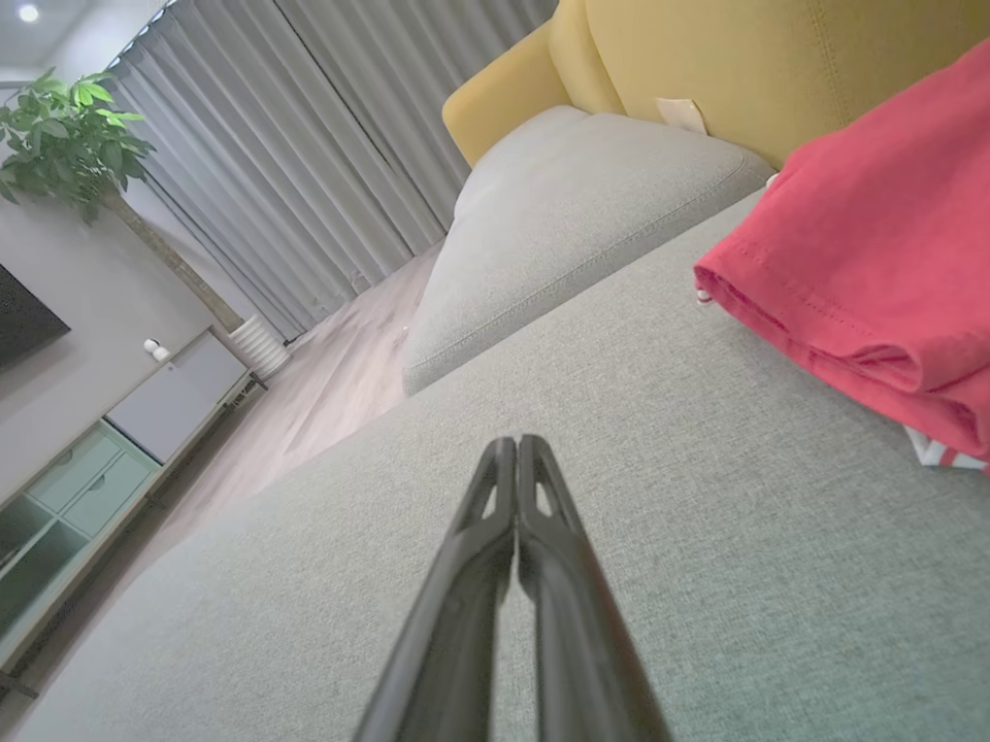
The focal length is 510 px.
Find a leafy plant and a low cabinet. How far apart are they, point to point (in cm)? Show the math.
Leafy plant: pixel (68, 145), depth ≈ 262.8 cm
Low cabinet: pixel (56, 483), depth ≈ 186.7 cm
Gap in the image plane ≈ 183.7 cm
Depth gap = 262.8 − 186.7 = 76.1 cm
Straight-line distance = √(gap in the image plane² + depth gap²) = √(183.7² + 76.1²) = 198.8 cm
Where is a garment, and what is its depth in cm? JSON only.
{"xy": [945, 205], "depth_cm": 16.9}
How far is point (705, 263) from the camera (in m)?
0.197
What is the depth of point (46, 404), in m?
2.296
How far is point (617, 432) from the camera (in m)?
0.251
